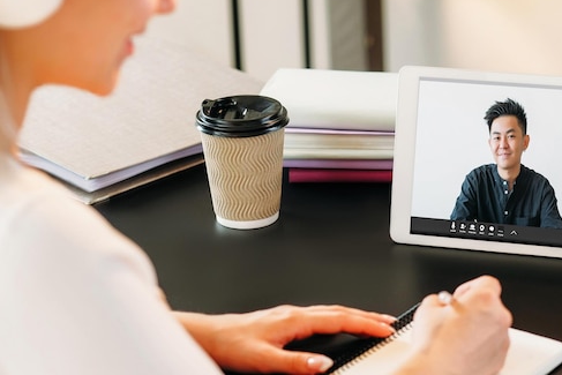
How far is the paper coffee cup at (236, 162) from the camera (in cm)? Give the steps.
Endpoints: (242, 95), (242, 229)
Actual size ≈ 13.4 cm
Apparent size = 229 − 95 = 134 px
Focal length ≈ 1600 px
Depth = focal length × actual size ÷ apparent size = 1600 × 13.4 ÷ 134 = 160.0 cm
